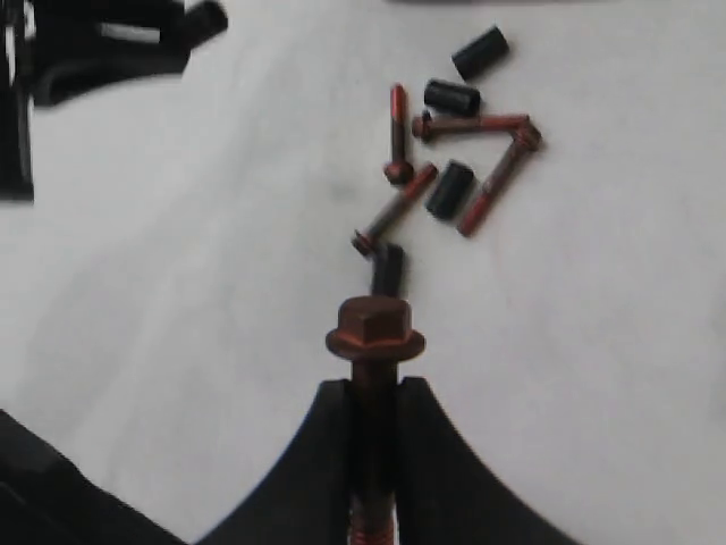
The copper bolt seen at (374, 330) lies at roughly one hundred one millimetres from the camera.
distance from point (13, 253) to point (211, 64) is roughly two hundred seventy-two millimetres
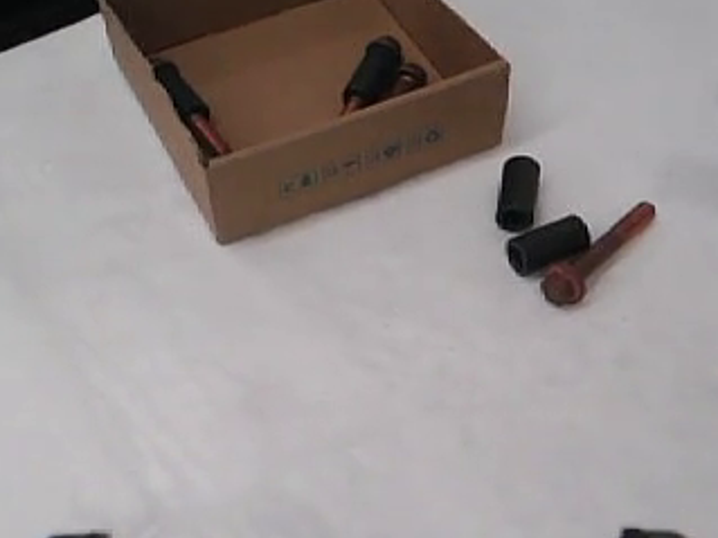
The rusty bolt seen at (599, 253) lies at roughly four hundred ninety-six millimetres from the camera.
distance from the cardboard box seen at (347, 174) to point (570, 399) is roughly one hundred forty-seven millimetres
